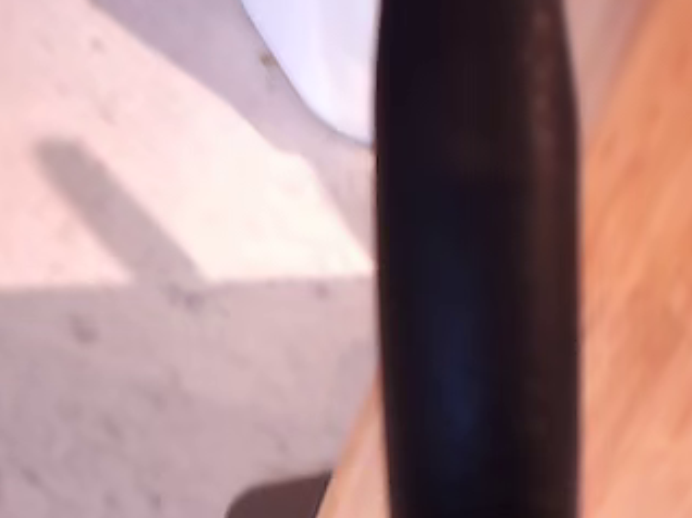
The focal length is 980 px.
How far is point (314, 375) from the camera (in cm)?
42.1
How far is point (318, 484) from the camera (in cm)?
39.3
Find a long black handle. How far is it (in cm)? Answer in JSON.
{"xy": [473, 101], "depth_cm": 7.2}
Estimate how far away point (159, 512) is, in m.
0.355
